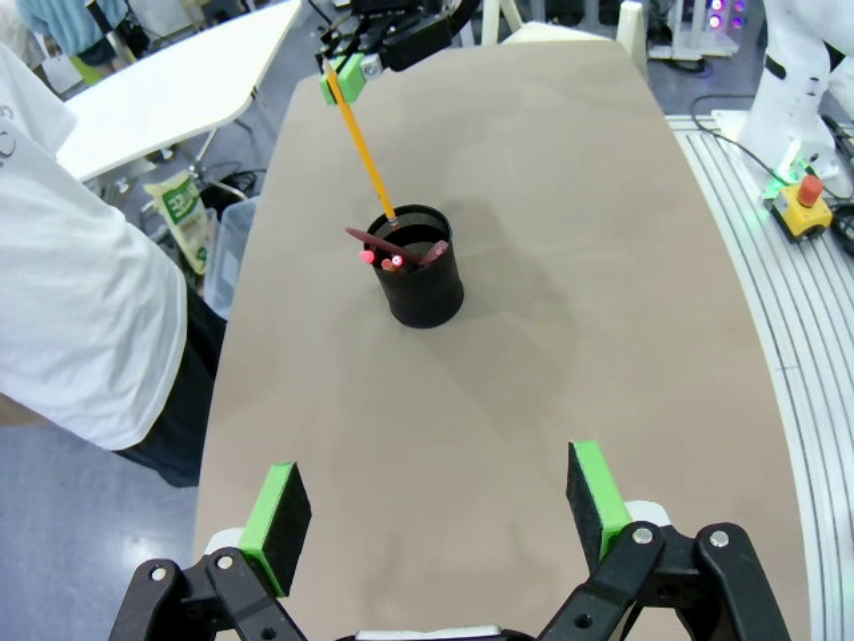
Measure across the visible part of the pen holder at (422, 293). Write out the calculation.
Real span ≈ 12.5 cm
Edge pixels: (396, 209), (443, 322)
Apparent span = √((443 - 396)² + (322 - 209)²) = 122 px
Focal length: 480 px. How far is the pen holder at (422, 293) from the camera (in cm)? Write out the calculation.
Distance = focal length × real span / apparent span = 480 × 12.5 / 122 = 49.2 cm
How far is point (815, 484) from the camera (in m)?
0.451
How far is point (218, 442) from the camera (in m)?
0.486
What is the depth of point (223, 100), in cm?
84.2
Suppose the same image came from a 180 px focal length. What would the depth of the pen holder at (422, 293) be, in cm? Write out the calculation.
Distance = focal length × real span / apparent span = 180 × 12.5 / 122 = 18.4 cm
